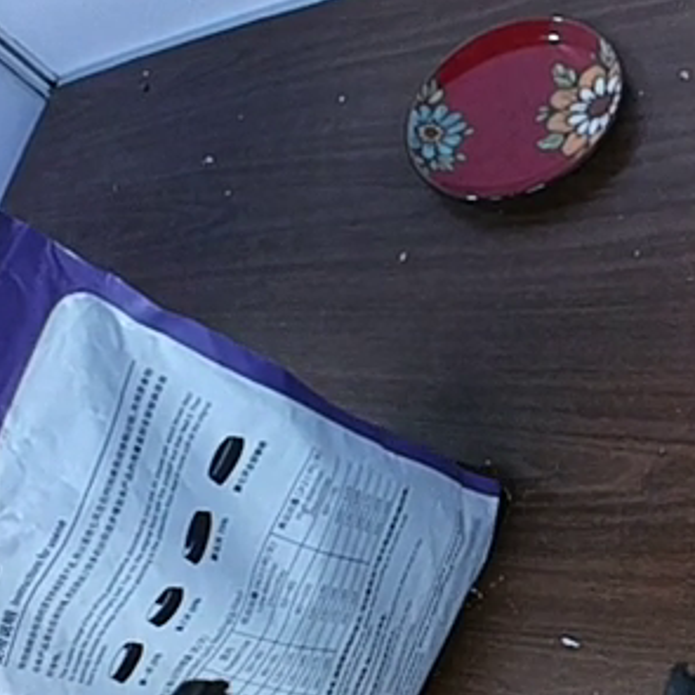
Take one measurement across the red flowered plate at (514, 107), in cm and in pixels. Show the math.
Real span ≈ 16.0 cm
Edges: (410, 161), (618, 57)
Apparent span = sqrt((618 - 410)^2 + (161 - 57)^2) = 233 px
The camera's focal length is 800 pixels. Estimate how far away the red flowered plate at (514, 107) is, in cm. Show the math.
Distance from the camera = focal length * real span / apparent span = 800 * 16.0 / 233 = 54.9 cm
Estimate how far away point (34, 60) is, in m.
0.93
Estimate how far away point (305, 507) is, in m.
0.29
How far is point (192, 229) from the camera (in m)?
0.66
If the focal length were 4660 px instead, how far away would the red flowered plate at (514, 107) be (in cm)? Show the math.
Distance from the camera = focal length * real span / apparent span = 4660 * 16.0 / 233 = 320.0 cm
